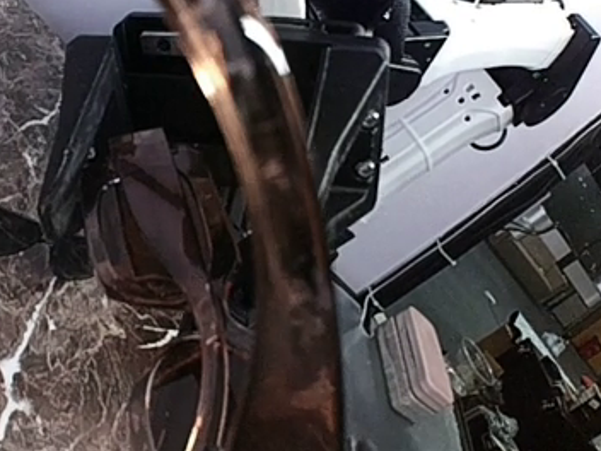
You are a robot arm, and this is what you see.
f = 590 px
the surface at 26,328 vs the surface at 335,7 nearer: The surface at 335,7.
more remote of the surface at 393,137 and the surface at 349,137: The surface at 393,137.
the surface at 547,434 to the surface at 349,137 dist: 345.4 centimeters.
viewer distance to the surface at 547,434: 307.0 centimeters.
